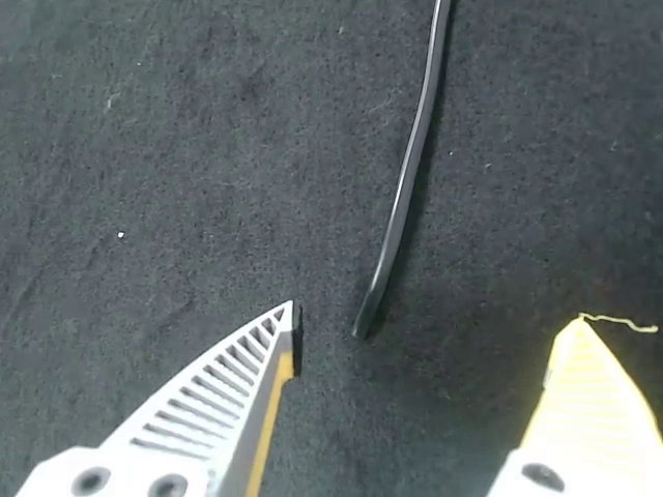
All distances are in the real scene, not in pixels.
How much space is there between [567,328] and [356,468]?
0.070 meters

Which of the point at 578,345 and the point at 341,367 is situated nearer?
the point at 578,345

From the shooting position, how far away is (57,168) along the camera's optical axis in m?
0.184

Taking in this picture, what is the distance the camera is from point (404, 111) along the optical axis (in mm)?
145

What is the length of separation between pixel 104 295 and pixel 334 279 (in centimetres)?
8.6

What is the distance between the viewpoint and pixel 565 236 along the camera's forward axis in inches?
5.00

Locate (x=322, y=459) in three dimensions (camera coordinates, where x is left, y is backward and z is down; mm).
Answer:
(-1, -139, 64)

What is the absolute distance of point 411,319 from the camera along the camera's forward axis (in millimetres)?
136

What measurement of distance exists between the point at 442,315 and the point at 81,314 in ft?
0.417

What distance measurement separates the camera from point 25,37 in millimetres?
199

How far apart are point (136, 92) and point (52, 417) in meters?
0.122

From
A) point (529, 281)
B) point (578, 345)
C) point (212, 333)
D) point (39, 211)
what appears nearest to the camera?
point (578, 345)

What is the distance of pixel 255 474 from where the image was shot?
0.091 m

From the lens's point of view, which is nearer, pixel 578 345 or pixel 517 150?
pixel 578 345

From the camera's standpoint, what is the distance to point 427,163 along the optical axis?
0.141 meters

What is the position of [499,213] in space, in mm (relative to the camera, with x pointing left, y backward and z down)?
(-50, -133, -8)

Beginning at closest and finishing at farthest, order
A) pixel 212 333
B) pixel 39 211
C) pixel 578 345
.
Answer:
pixel 578 345 → pixel 212 333 → pixel 39 211

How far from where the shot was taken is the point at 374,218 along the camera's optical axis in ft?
0.470

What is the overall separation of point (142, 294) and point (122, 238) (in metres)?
0.022

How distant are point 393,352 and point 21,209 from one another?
0.154 metres

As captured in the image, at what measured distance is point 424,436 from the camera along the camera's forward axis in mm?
132

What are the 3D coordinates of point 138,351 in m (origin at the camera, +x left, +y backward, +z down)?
(0.063, -0.163, 0.037)

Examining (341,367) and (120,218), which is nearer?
(341,367)
